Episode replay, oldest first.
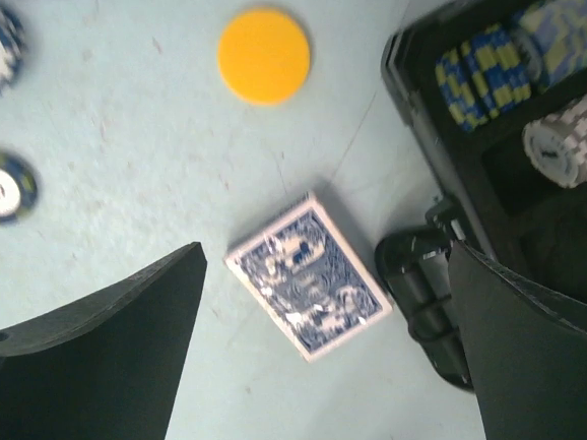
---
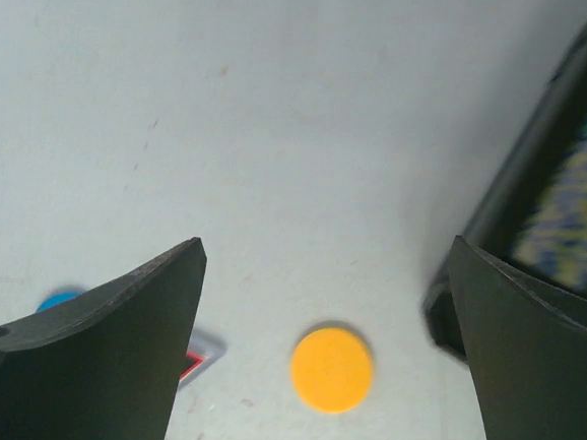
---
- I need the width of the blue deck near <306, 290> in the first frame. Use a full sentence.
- The blue deck near <306, 290> in the first frame measures 65 millimeters across.
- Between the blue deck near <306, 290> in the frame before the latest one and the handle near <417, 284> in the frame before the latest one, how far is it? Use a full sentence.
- The estimated distance from the blue deck near <306, 290> in the frame before the latest one to the handle near <417, 284> in the frame before the latest one is 67 millimeters.
